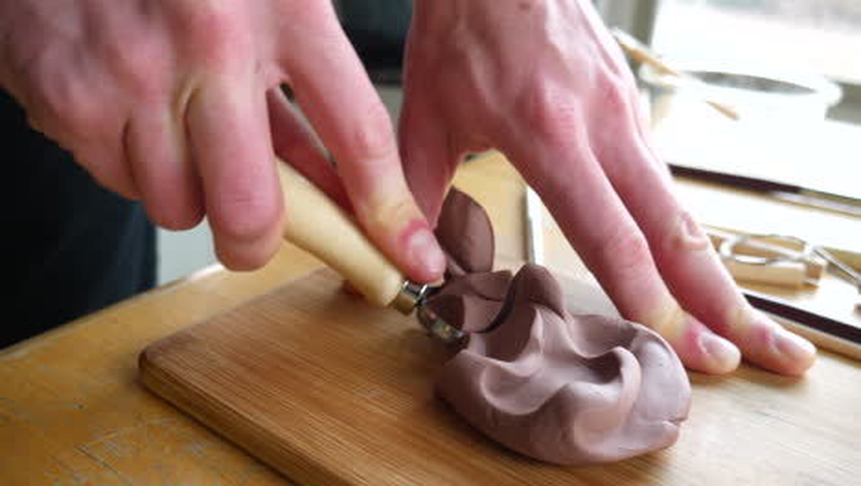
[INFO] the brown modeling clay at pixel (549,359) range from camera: 43cm
